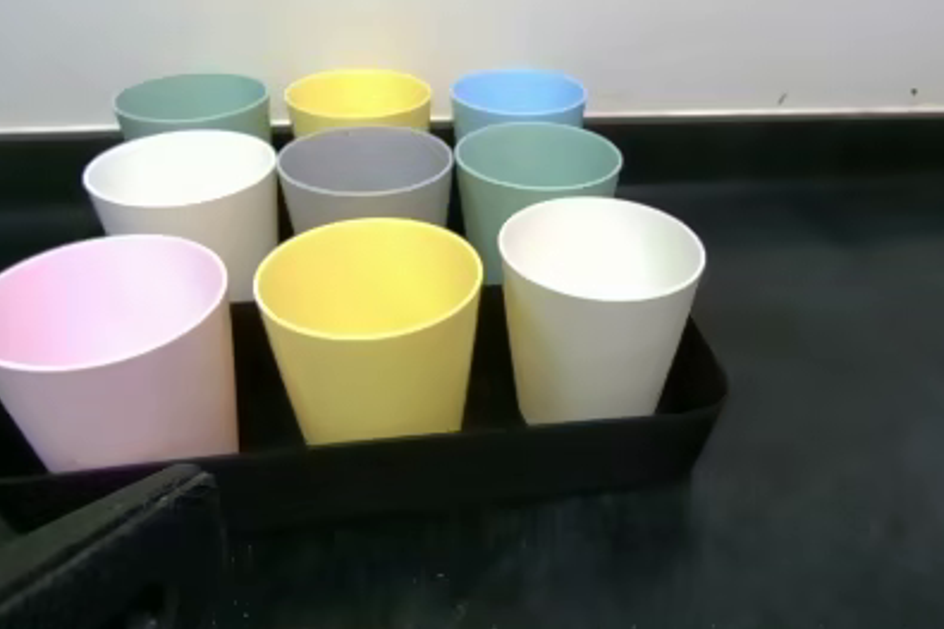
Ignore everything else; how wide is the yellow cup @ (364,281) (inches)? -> 2.5
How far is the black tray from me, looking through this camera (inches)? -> 10.5
